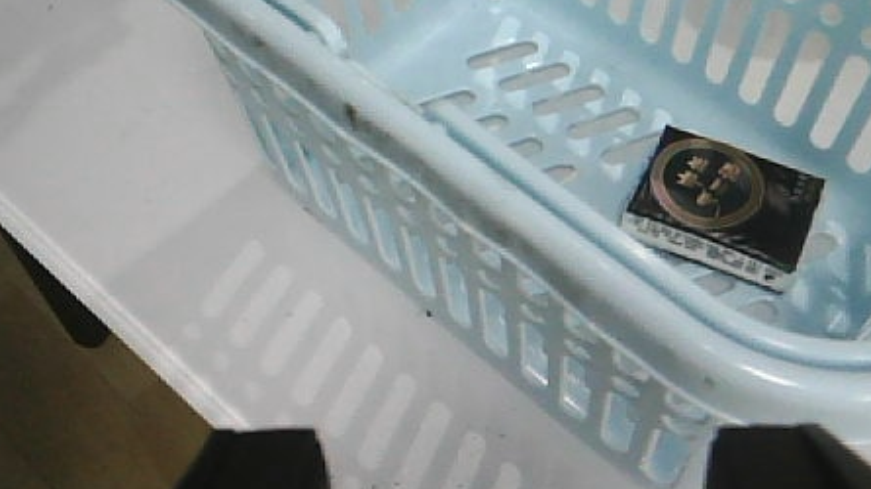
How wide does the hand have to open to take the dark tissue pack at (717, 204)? About 7.1 centimetres.
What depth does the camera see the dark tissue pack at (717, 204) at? About 40.6 centimetres.
